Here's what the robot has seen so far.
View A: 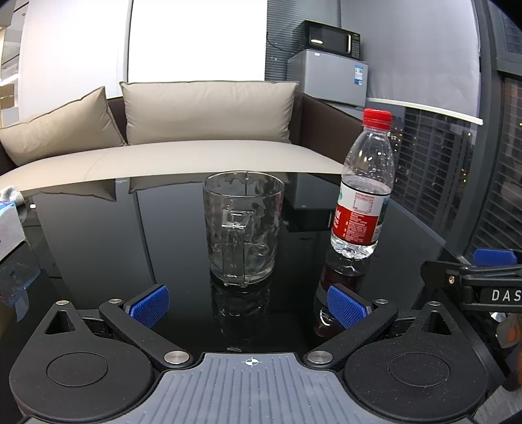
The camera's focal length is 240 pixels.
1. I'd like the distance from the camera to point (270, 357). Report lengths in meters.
0.063 metres
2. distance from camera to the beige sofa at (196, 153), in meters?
0.954 metres
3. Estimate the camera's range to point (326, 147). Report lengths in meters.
1.150 metres
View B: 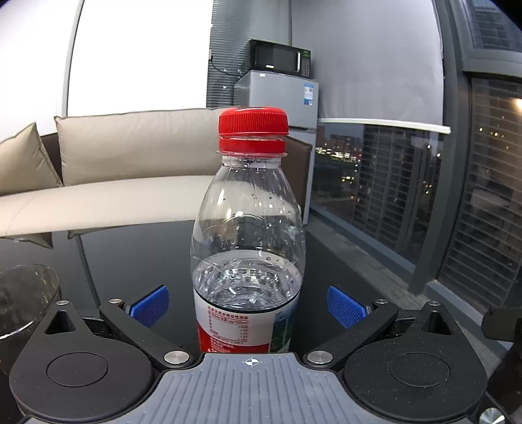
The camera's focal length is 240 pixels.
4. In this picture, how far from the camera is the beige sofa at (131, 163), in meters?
1.070 metres
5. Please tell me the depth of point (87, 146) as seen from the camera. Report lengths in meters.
0.970 metres
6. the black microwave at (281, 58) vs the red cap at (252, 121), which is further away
The black microwave
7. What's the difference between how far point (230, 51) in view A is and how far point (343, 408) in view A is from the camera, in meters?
1.281 metres
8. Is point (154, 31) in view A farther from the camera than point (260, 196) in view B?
Yes
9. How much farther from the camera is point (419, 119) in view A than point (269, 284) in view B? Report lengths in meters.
0.981 metres
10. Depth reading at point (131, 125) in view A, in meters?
1.198 metres
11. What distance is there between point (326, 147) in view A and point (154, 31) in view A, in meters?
1.367 metres
